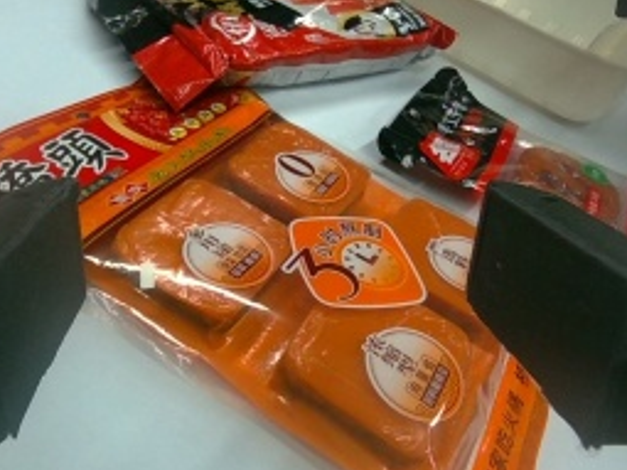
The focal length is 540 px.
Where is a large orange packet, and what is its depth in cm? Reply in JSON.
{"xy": [283, 274], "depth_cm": 20.4}
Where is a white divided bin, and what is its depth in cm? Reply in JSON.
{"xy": [522, 55], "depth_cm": 37.5}
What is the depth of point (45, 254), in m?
0.09
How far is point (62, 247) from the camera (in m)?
0.09
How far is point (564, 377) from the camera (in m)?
0.08
